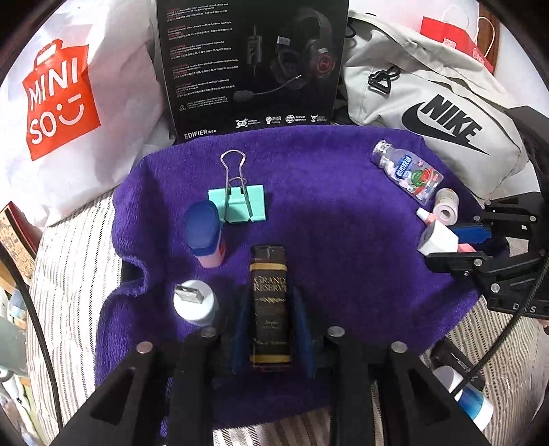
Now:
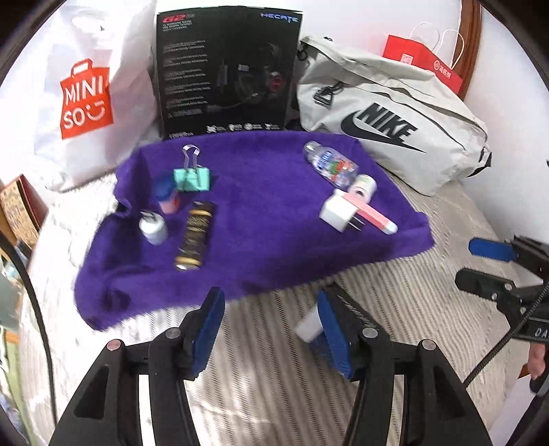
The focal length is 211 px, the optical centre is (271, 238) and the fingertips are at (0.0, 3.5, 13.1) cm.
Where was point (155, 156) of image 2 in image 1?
[170, 169]
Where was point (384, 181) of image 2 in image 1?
[463, 193]
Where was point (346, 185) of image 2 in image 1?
[429, 201]
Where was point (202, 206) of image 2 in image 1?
[271, 255]
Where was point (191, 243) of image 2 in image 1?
[269, 327]
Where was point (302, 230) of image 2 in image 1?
[410, 278]
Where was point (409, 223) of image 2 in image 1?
[497, 249]
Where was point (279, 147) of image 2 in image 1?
[341, 147]
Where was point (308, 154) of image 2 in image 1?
[380, 158]
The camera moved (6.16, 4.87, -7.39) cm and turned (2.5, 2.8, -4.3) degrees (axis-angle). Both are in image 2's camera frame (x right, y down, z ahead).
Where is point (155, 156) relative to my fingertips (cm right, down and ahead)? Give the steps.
Match in image 1: (170, 169)
Lens distortion: too large to triangulate
Estimated depth ≈ 23.9 cm
Right of the camera ≈ -15.7 cm
Down from the camera ≈ -11.1 cm
From the fingertips = (right, down, depth) − fingertips = (-15.7, -11.1, 23.9) − (0.0, 3.5, 13.1) = (-15.7, -14.6, 10.8) cm
Is that point where the fingertips would close? no
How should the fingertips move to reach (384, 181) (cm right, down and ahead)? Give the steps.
Match in image 1: (463, 193)
Lens distortion: too large to triangulate
Estimated depth ≈ 24.9 cm
Right of the camera ≈ 15.3 cm
Down from the camera ≈ -7.7 cm
From the fingertips = (right, down, depth) − fingertips = (15.3, -7.7, 24.9) − (0.0, 3.5, 13.1) = (15.3, -11.2, 11.8) cm
Is that point where the fingertips would close? no
